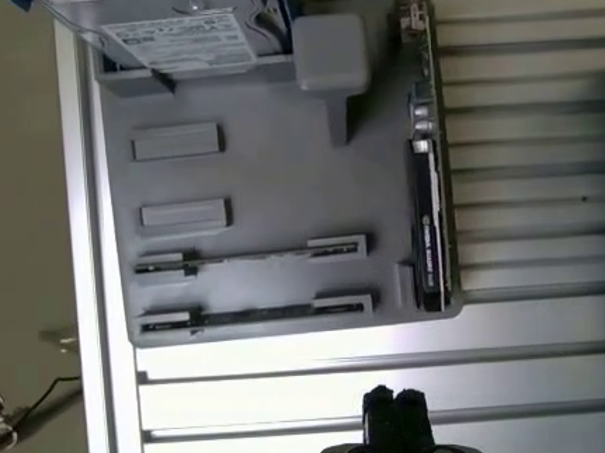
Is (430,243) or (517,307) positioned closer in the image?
(430,243)

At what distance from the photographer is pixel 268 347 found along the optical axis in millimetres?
360

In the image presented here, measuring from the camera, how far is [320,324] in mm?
338

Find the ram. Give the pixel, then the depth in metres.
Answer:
(251, 254), 0.349 metres

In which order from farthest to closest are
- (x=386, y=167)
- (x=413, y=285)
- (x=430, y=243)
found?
1. (x=386, y=167)
2. (x=413, y=285)
3. (x=430, y=243)

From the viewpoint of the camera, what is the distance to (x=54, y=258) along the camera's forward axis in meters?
1.235

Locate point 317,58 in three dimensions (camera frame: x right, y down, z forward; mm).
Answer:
(6, -64, 214)

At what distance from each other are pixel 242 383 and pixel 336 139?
0.169 m

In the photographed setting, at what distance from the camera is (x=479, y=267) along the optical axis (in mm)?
351

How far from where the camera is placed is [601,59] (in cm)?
34.4

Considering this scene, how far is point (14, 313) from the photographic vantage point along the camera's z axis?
1.243 metres

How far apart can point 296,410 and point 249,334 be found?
0.060 metres

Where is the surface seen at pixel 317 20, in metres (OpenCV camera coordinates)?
(0.006, -0.078, 0.214)

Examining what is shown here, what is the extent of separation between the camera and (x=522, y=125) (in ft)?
1.146

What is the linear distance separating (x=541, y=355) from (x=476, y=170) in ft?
0.423

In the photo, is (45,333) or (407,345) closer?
(407,345)

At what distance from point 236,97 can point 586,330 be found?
27.1cm

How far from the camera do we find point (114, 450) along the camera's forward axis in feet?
1.216
